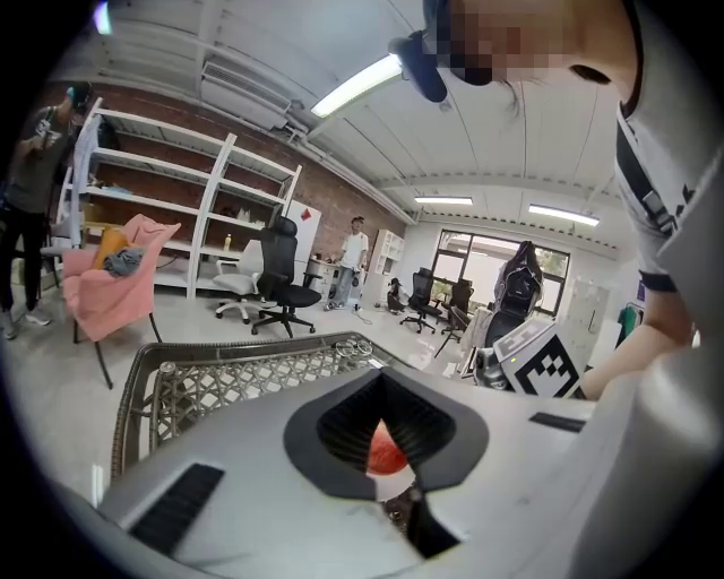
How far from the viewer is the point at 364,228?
11.780ft

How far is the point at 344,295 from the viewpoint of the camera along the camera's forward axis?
8.982 ft

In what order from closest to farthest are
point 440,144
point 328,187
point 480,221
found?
1. point 440,144
2. point 328,187
3. point 480,221

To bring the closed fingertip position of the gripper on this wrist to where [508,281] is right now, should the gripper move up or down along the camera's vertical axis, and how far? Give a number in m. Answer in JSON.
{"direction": "up", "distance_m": 0.078}

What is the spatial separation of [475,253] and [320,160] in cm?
371.8

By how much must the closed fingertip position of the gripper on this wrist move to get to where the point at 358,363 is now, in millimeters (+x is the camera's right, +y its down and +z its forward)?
(-38, 160, 317)

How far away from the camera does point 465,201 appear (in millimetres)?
2416

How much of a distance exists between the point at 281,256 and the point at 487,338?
199.9 centimetres

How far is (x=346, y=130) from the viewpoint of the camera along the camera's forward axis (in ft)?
6.271

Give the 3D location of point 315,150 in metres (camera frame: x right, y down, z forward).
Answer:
(-0.809, -1.992, 2.064)

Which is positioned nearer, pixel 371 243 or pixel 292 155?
pixel 292 155

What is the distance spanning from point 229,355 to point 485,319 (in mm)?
1927

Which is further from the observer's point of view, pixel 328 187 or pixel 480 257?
pixel 480 257

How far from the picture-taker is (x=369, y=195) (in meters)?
3.301

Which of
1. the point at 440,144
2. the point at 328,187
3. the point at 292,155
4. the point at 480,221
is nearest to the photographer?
the point at 440,144

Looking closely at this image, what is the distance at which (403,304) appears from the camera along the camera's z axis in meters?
3.190

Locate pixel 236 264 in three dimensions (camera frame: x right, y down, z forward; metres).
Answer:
(-1.464, -0.224, 1.582)

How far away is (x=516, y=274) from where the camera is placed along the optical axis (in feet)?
3.350

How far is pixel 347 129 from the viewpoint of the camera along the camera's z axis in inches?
74.20

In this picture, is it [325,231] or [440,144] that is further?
[325,231]

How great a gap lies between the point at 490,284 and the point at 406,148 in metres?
3.211

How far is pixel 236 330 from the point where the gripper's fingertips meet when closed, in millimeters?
1619

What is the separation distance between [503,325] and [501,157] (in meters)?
2.042

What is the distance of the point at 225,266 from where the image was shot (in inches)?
58.30

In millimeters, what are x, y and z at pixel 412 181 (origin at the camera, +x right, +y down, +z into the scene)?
(788, -1890, 2767)

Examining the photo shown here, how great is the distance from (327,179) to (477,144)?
2377 millimetres

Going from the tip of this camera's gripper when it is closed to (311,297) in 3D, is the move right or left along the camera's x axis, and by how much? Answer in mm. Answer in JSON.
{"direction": "left", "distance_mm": 544}
